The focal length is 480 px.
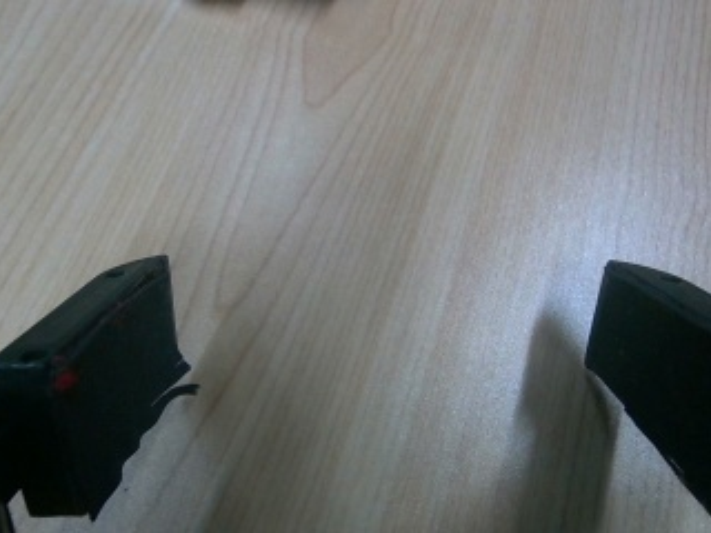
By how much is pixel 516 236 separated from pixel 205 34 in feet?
0.342

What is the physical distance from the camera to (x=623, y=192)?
4.62 inches

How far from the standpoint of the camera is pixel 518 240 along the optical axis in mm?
113

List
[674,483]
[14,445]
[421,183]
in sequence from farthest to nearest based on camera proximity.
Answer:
[421,183] > [674,483] > [14,445]

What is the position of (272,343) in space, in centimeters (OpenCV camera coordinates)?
(-1.8, 1.7, 10.5)

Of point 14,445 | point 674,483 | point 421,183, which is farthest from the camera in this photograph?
point 421,183

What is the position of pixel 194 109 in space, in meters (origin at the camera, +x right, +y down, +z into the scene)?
(-0.044, -0.042, 0.129)

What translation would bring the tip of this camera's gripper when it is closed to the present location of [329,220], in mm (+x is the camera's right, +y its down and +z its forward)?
(-12, -18, 2)

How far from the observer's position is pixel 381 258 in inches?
4.41

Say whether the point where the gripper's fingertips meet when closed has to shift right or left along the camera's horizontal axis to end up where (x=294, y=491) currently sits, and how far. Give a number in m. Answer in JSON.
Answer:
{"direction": "left", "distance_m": 0.017}

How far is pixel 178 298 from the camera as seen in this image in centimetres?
10.9

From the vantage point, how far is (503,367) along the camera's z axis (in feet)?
0.337

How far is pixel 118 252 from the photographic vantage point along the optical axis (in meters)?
0.114

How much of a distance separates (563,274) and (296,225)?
62 millimetres

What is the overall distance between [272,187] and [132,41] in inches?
2.65

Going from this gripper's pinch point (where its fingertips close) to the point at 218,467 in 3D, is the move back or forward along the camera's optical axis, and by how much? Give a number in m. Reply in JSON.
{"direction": "back", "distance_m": 0.018}

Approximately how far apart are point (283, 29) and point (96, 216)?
0.074 metres

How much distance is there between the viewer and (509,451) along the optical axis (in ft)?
0.317

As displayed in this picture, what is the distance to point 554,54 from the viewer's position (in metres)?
0.133

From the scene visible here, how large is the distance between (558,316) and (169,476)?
88 mm

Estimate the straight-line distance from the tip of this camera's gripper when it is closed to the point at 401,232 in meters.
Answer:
0.017

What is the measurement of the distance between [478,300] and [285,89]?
7.6 cm

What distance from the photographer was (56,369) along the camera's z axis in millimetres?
59

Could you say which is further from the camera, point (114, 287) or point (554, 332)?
point (554, 332)

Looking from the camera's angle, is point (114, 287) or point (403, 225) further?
point (403, 225)

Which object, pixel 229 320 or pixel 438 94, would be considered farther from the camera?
pixel 438 94

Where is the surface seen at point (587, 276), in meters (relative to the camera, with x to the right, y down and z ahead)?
(0.052, 0.002, 0.110)
